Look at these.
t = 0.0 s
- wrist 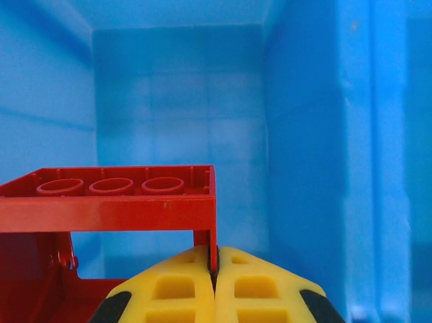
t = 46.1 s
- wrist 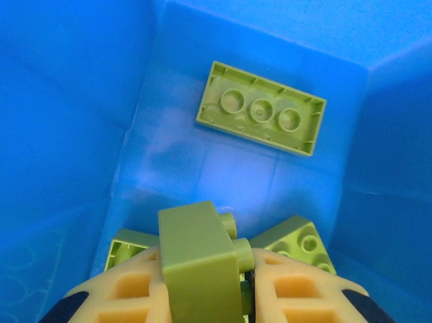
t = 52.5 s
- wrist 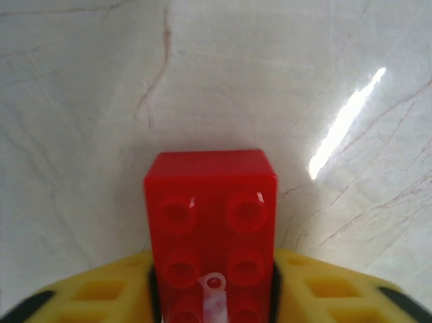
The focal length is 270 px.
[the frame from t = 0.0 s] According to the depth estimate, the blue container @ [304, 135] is 5 inches from the camera.
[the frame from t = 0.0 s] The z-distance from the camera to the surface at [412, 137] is 8 inches.
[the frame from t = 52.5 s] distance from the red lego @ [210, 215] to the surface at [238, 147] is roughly 1 inch
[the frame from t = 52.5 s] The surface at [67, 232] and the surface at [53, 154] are 1 inch apart.
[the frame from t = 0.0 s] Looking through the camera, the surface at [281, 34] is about 6 inches away.
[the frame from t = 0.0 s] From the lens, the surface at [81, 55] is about 7 inches away.
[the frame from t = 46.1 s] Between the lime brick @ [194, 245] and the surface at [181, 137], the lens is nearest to the lime brick @ [194, 245].
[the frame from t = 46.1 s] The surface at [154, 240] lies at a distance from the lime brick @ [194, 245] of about 3 inches.
